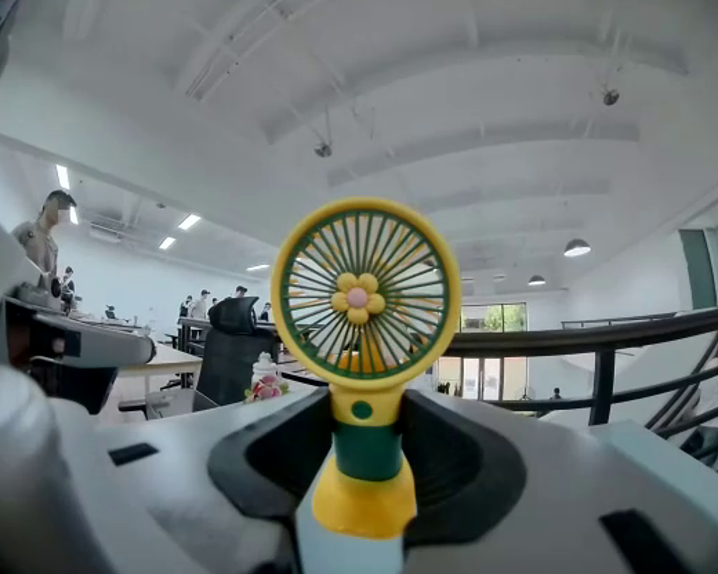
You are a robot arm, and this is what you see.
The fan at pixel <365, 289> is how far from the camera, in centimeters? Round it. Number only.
7

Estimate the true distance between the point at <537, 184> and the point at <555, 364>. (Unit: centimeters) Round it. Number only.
504

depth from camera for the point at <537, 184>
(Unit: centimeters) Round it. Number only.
283

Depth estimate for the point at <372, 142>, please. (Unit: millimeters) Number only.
2591

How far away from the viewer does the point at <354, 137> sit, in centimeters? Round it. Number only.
261

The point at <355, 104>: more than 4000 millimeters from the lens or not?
Nope

